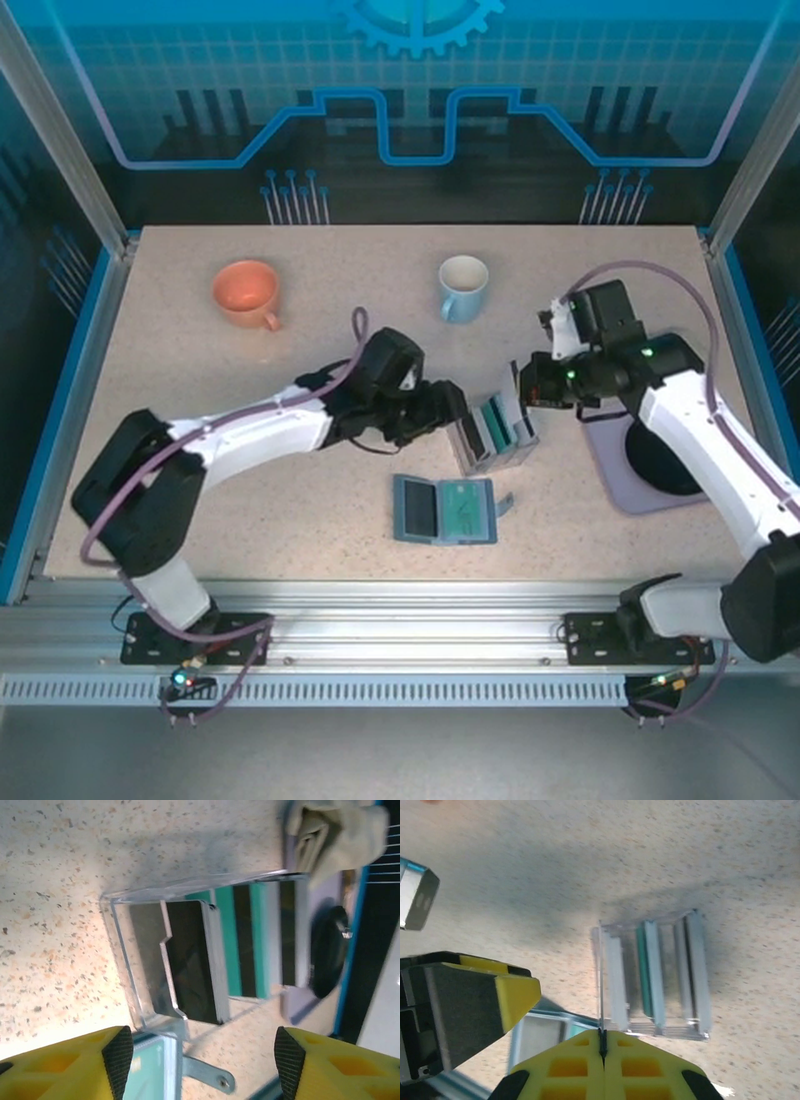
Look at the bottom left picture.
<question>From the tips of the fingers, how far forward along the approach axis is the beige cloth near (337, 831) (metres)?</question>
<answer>Something like 0.211 m.</answer>
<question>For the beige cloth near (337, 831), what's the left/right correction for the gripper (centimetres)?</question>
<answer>13.6 cm right, more or less.</answer>
